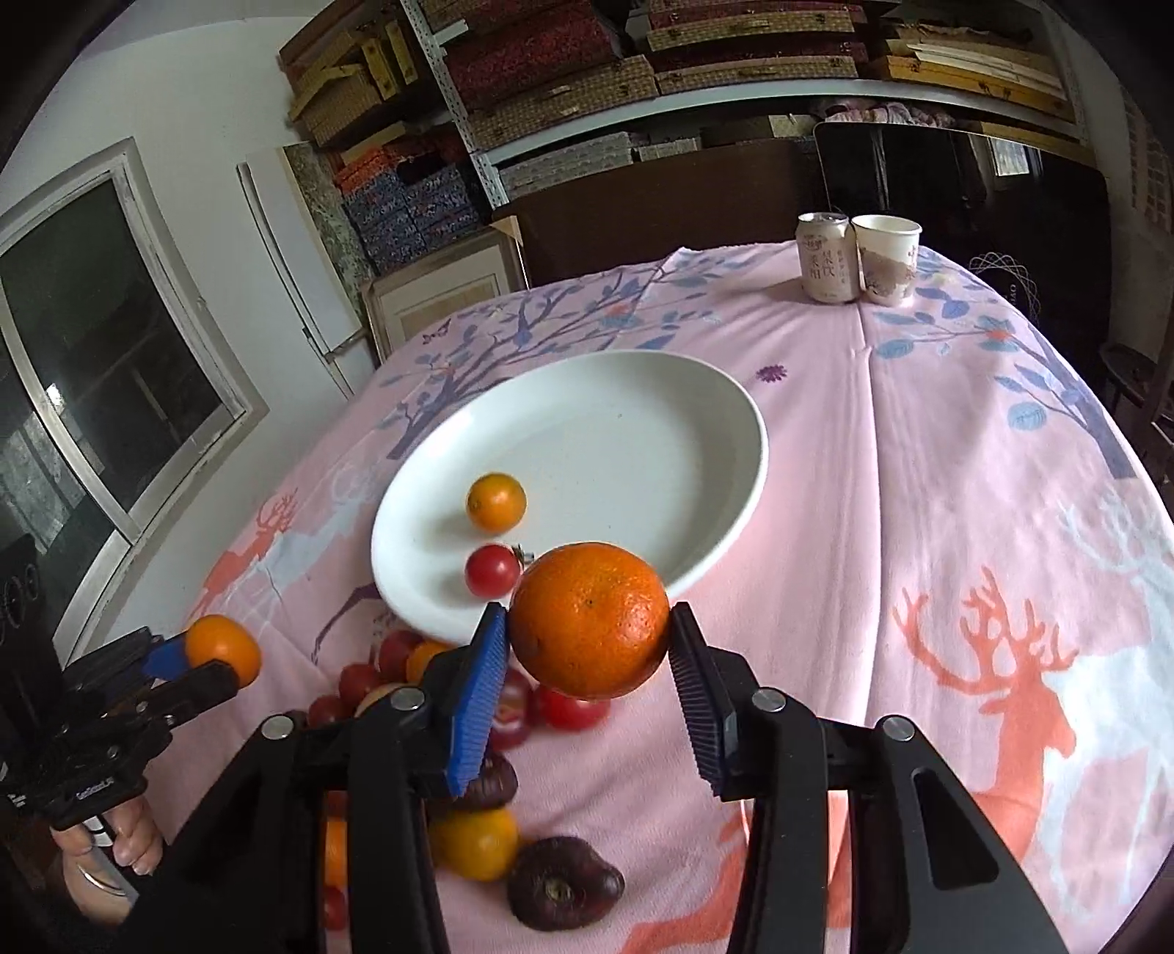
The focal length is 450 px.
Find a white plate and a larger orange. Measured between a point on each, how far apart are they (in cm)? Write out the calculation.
White plate: at (642, 452), depth ≈ 29.7 cm
Larger orange: at (588, 610), depth ≈ 10.8 cm
Gap in the image plane ≈ 6.8 cm
Depth gap = 29.7 − 10.8 = 18.9 cm
Straight-line distance = √(gap in the image plane² + depth gap²) = √(6.8² + 18.9²) = 20.1 cm
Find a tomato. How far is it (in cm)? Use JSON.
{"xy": [564, 713], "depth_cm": 16.8}
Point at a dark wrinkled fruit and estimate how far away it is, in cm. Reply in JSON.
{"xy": [560, 886], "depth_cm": 11.7}
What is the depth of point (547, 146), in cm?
101.2
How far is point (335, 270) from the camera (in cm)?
129.2
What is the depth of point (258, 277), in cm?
103.1
